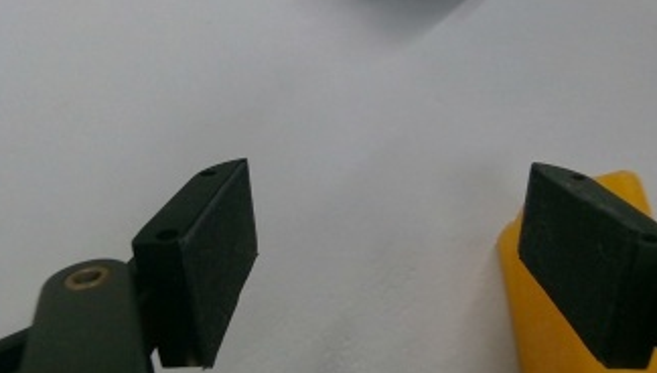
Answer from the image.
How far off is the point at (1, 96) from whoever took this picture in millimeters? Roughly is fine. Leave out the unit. 247
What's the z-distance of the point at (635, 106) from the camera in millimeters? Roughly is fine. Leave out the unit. 221
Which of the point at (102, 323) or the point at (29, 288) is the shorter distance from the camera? point at (102, 323)
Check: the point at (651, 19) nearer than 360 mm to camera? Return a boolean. True
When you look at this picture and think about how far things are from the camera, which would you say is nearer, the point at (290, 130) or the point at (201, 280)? point at (201, 280)
